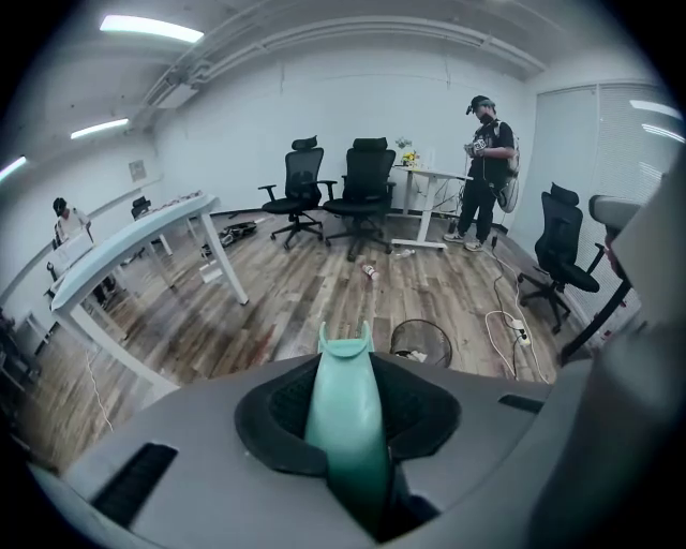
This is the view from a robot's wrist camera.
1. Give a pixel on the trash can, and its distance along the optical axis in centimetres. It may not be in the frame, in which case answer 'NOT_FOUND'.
(420,344), 79.7 centimeters
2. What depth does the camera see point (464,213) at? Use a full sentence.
Point (464,213) appears at a camera distance of 159.4 centimeters.
